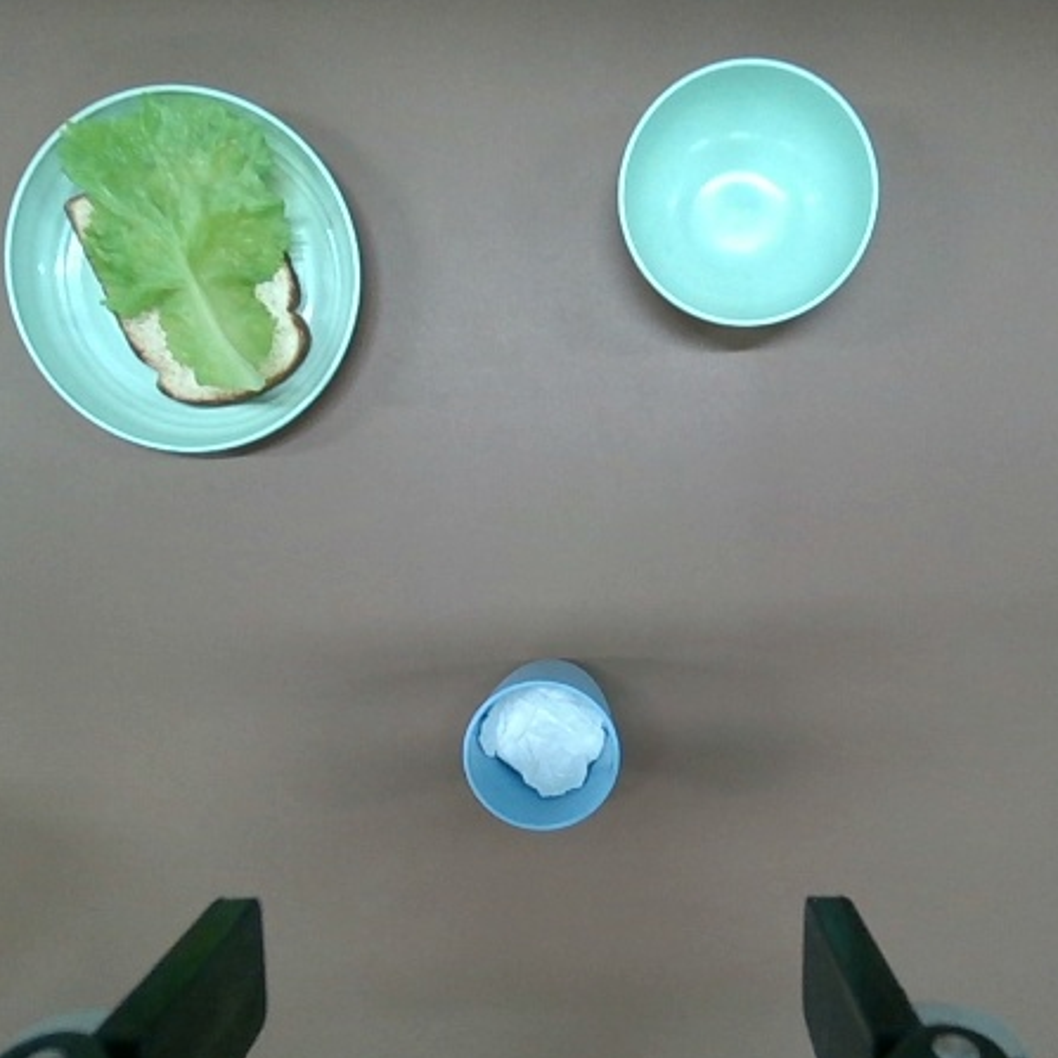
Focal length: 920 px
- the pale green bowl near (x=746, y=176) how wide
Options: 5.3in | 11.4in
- 5.3in
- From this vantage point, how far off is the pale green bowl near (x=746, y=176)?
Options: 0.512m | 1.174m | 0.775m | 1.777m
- 0.512m
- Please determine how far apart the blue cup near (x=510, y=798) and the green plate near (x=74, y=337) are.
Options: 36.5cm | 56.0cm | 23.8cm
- 36.5cm
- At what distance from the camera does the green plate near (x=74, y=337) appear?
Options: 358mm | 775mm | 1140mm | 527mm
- 527mm
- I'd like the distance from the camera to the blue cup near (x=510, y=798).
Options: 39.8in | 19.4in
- 19.4in
